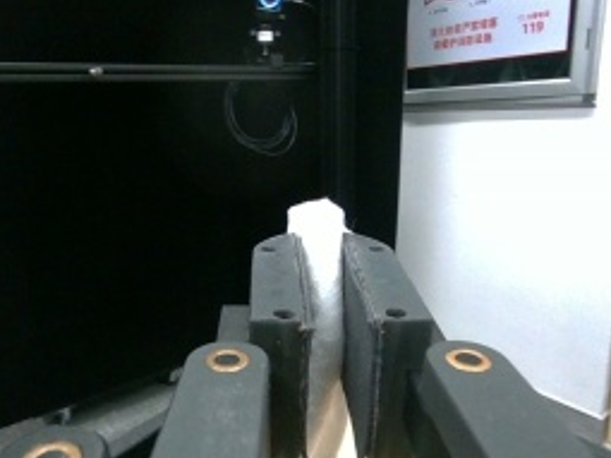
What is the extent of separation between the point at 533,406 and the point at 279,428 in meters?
0.037

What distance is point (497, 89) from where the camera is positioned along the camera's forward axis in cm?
151.1

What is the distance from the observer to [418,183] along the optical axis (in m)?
1.787

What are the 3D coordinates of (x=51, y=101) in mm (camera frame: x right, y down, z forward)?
(-610, -304, 1219)

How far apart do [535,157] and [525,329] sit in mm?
506

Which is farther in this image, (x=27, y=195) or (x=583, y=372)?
(x=583, y=372)

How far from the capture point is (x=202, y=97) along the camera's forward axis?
4.810 ft

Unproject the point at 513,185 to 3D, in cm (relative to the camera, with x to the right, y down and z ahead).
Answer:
(59.6, -12.3, 153.8)

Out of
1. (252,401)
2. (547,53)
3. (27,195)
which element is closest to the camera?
(252,401)

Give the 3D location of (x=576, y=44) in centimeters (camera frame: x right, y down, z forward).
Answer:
(66.8, -45.6, 133.9)

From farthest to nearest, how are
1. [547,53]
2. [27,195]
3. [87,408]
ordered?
[87,408] → [547,53] → [27,195]

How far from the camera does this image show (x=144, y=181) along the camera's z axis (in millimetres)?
1400

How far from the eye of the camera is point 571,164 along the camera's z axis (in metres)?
1.414

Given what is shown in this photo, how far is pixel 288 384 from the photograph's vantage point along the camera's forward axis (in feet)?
0.259

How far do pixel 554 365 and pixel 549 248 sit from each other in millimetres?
343

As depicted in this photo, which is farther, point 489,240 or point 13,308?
point 489,240

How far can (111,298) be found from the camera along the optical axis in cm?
139.8

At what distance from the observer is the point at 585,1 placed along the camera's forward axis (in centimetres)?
130.9

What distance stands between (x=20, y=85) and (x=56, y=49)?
118mm

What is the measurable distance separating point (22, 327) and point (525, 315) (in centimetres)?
139.4

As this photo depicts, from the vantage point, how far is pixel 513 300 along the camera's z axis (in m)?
1.590

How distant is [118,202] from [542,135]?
1159 millimetres

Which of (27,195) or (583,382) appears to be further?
(583,382)
